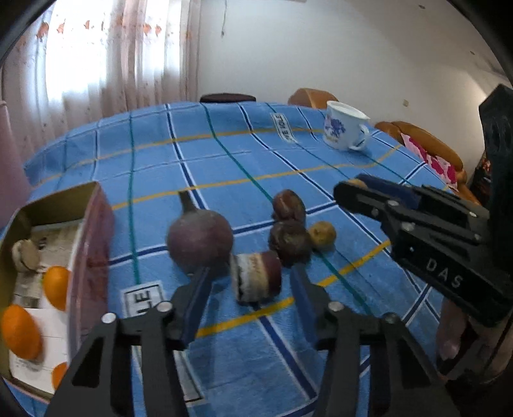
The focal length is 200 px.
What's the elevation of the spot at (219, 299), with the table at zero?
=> Its height is 0.0 centimeters.
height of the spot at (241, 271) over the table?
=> Its height is 2.9 centimeters.
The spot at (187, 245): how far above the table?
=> It's 3.5 centimeters up.
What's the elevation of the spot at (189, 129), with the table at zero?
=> It's 2.0 centimeters up.
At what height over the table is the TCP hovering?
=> The drop is 2.0 centimeters.
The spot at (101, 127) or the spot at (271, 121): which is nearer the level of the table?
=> It's the spot at (271, 121).
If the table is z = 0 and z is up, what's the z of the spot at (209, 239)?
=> It's 3.7 centimeters up.
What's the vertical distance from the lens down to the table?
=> It's 13.4 centimeters up.
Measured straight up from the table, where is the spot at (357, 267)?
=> It's 0.0 centimeters up.
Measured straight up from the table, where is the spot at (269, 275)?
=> Its height is 2.8 centimeters.
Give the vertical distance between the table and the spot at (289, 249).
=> It's 1.7 centimeters up.
